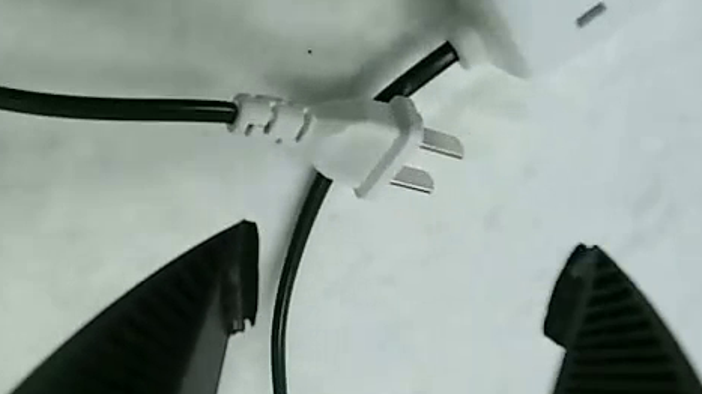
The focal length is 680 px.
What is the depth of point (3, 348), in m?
0.164
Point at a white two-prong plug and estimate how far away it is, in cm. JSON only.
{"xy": [363, 145], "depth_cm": 14.4}
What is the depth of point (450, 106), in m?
0.167
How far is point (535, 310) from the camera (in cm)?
19.4
